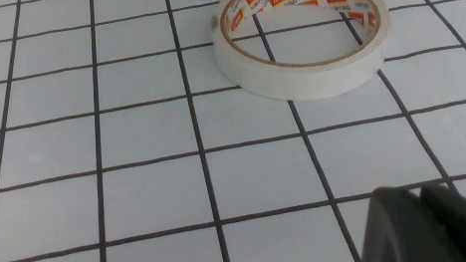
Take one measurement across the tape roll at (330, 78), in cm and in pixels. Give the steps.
Physical size ≈ 9.3 cm
Edge pixels: (214, 47), (389, 25)
Apparent size = √((389 - 214)² + (47 - 25)²) = 176 px
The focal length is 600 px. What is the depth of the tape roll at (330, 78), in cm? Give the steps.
Distance from the camera = focal length · physical size / apparent size = 600 · 9.3 / 176 = 31.7 cm
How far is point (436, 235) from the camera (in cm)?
9.2
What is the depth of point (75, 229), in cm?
26.8
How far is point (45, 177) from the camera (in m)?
0.29
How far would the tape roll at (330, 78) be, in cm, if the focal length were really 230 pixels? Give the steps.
Distance from the camera = focal length · physical size / apparent size = 230 · 9.3 / 176 = 12.2 cm
